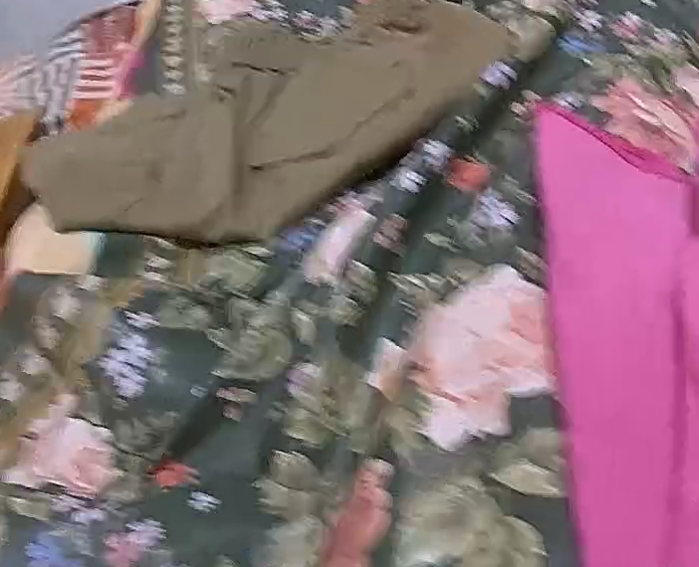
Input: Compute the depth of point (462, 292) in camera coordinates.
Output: About 189 mm from the camera.
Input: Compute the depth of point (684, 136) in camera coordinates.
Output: About 231 mm from the camera.
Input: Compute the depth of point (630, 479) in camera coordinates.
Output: About 116 mm from the camera.
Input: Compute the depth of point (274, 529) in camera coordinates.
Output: About 203 mm from the camera.
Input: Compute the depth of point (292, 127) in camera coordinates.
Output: About 412 mm from the camera.
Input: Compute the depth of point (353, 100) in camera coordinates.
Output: About 395 mm from the camera.
